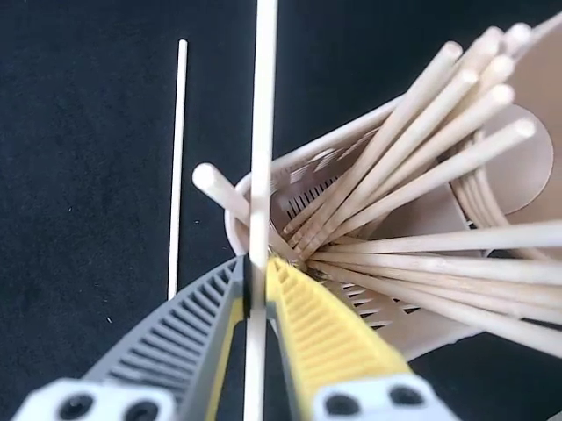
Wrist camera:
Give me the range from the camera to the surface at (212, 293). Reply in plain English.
The depth of the surface at (212, 293) is 0.112 meters.
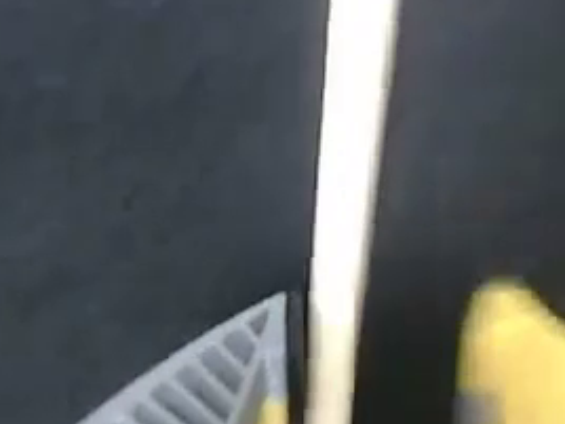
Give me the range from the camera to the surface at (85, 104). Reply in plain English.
The depth of the surface at (85, 104) is 0.125 meters.
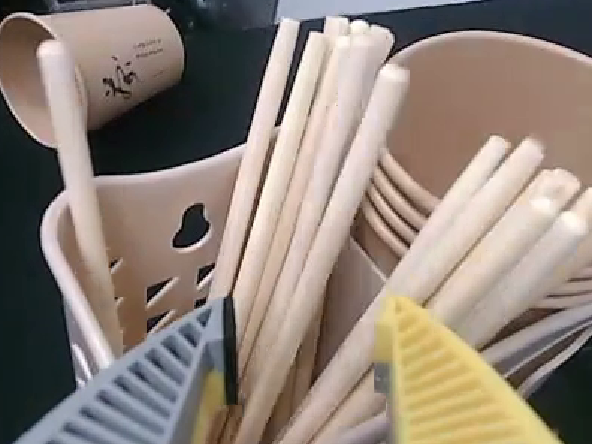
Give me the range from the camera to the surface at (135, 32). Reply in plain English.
The depth of the surface at (135, 32) is 0.363 meters.
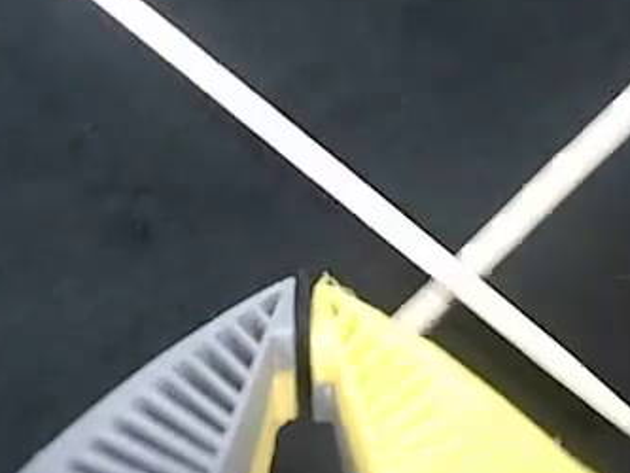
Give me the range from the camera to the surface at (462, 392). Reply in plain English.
The depth of the surface at (462, 392) is 0.108 meters.
